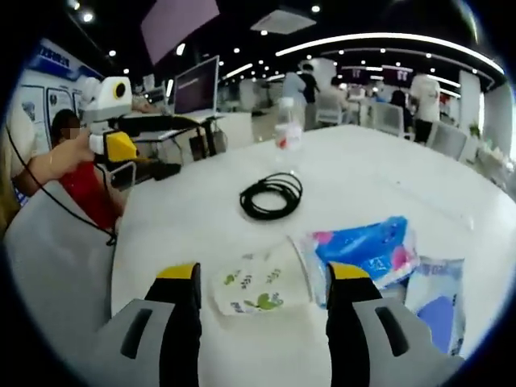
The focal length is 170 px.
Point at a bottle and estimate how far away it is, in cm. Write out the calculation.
Position in the image: (289, 129)
Endpoints: (275, 135), (301, 135)
Apparent size = 301 - 275 = 26 px
True size ≈ 5.7 cm
Distance = focal length · true size / apparent size = 170 · 5.7 / 26 = 37.3 cm
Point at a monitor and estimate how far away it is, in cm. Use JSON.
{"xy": [196, 85], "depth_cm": 57.8}
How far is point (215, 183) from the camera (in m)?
0.399
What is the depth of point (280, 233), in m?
0.240
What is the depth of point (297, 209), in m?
0.282
